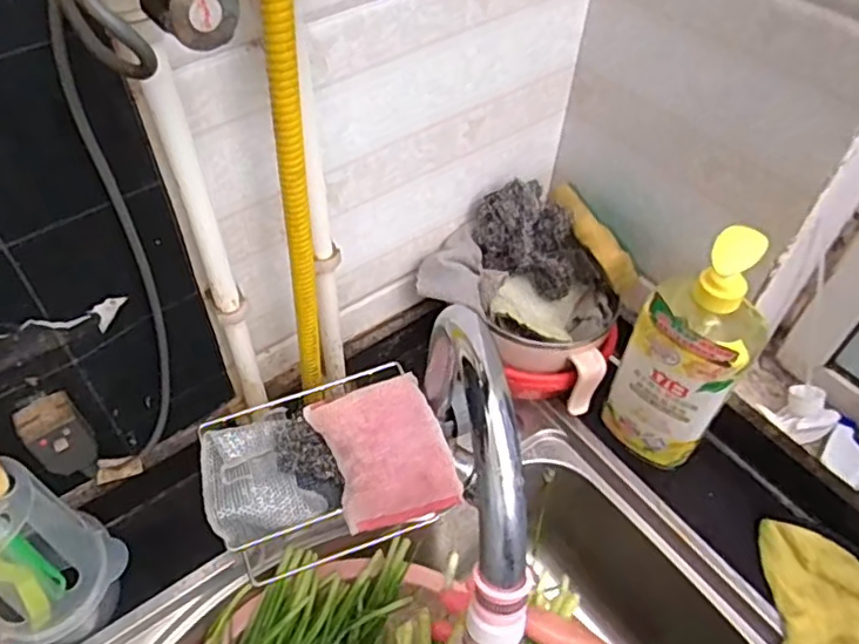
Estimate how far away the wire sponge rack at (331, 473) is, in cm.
52.0
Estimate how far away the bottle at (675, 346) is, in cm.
60.7
